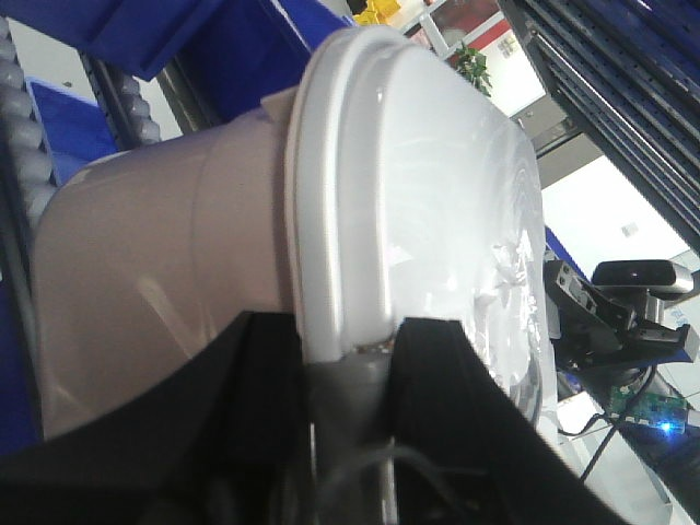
Depth to pixel [279, 210], please. (Unit: inches) Reply in plain English.
Close to 5.4 inches.

Which one's further back, pixel [374, 94] or pixel [137, 500]? Reply in plain English.
Pixel [374, 94] is farther.

What's nearer the camera in this picture, pixel [510, 362] or pixel [430, 503]? Reply in plain English.
Pixel [430, 503] is closer.

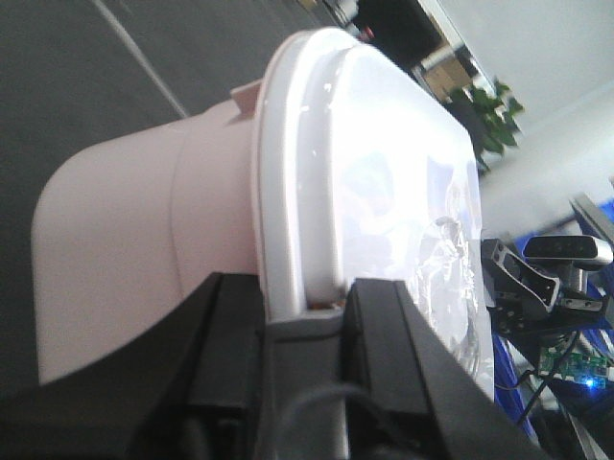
Depth to pixel [77, 52], please. (Unit: inches) Reply in plain English.
Close to 22.6 inches.

Which one's further back, pixel [324, 358] or pixel [68, 253]? Reply in plain English.
Pixel [68, 253] is farther.

What's nearer the camera in this picture, pixel [290, 246] or pixel [412, 135]? Reply in plain English.
Pixel [290, 246] is closer.

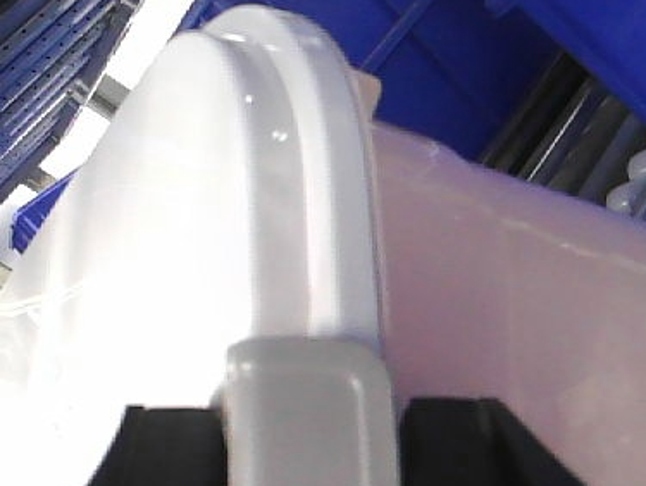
Depth to pixel [149, 112], please. (Unit: inches) Reply in plain English.
Close to 6.9 inches.

Which one's further back, pixel [43, 283] or pixel [608, 31]? Reply in plain English.
Pixel [608, 31] is farther.

What's nearer the camera in this picture, pixel [552, 407] or pixel [512, 197]? Reply in plain English.
Pixel [552, 407] is closer.

